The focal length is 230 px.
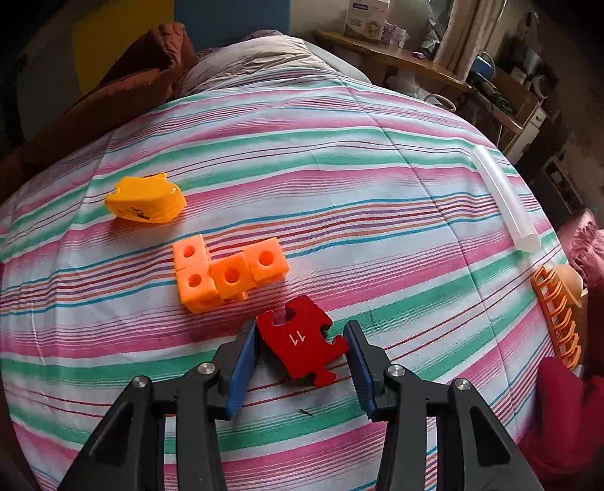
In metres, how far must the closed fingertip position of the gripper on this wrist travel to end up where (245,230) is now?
0.07

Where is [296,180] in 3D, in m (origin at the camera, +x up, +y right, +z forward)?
(0.065, -0.003, 0.174)

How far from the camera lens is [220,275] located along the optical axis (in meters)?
0.11

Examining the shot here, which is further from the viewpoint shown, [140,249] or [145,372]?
[140,249]

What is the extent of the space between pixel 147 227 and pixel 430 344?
0.704 ft

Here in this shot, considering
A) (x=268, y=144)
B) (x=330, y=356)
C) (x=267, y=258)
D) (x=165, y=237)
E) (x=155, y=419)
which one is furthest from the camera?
(x=268, y=144)

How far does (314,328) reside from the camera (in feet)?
0.35

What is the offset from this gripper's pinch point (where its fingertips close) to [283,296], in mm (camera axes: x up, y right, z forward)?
(18, -11, 4)

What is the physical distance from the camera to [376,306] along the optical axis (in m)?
0.14

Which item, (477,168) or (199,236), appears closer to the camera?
(199,236)

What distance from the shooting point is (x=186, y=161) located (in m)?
0.17

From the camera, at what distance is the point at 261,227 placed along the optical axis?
15.2 cm

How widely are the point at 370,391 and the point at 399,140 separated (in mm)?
256

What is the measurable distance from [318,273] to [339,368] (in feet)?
0.19

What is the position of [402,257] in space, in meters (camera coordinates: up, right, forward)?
(0.005, 0.071, 0.152)

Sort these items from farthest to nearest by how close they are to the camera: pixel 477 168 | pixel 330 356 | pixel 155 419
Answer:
1. pixel 477 168
2. pixel 330 356
3. pixel 155 419

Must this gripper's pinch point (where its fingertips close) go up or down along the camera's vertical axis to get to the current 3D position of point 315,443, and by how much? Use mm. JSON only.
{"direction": "down", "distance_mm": 58}

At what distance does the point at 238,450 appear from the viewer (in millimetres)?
90

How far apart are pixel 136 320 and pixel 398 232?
7.46 inches

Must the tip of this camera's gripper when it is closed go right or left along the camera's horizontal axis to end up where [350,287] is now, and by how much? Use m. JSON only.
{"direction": "right", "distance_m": 0.029}

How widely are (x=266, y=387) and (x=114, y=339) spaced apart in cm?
10.2

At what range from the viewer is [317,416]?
0.10m

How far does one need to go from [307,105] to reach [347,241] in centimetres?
19.2

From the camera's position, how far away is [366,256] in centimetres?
15.0

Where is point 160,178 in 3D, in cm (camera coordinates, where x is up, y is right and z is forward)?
(6.1, -9.9, 13.5)

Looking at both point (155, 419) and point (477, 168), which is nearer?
point (155, 419)

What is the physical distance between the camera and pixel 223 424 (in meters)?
0.10
